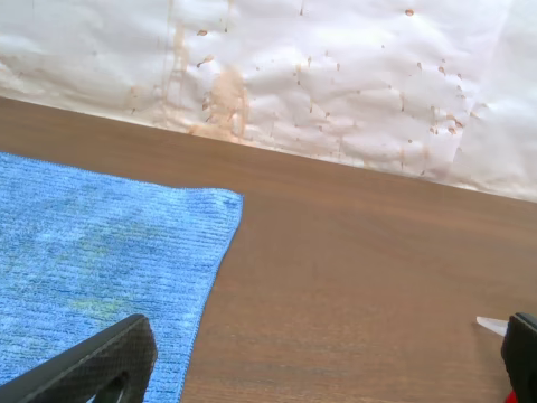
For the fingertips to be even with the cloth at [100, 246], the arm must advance 0.196m.
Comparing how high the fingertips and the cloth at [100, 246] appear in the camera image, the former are lower.
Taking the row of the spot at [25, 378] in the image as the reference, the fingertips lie above it.
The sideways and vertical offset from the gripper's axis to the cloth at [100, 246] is 0.217m to the left and 0.112m down.
